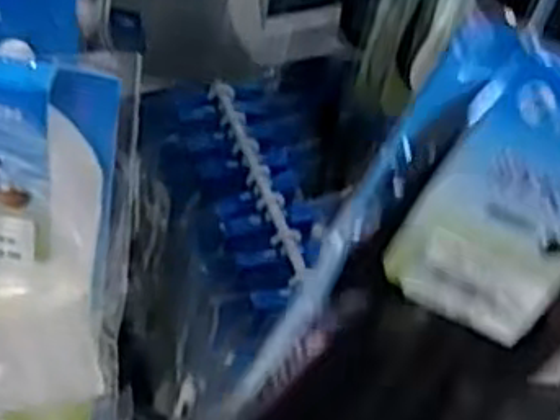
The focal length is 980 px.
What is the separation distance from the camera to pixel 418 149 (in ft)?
1.05

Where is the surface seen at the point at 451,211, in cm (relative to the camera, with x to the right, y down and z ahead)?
(5.4, 0.0, 32.4)

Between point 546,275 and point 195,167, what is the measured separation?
30.1cm

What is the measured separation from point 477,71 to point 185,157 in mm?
320

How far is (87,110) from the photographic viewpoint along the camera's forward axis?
0.26 m

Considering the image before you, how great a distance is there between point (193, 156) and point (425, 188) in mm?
299

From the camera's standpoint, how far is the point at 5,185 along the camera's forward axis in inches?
10.99

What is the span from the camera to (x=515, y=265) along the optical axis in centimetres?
33.4

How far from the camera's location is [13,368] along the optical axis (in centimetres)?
37.0

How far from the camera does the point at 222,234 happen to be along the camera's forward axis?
566mm

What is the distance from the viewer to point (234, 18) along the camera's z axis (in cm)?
53.1

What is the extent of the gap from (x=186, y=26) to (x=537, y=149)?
27.0 centimetres

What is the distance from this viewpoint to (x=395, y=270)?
0.33 m

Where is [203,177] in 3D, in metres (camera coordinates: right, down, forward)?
(-0.047, -0.020, 0.592)

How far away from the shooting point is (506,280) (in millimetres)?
337

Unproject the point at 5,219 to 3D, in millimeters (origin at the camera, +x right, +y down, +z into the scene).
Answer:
(-83, 3, 292)
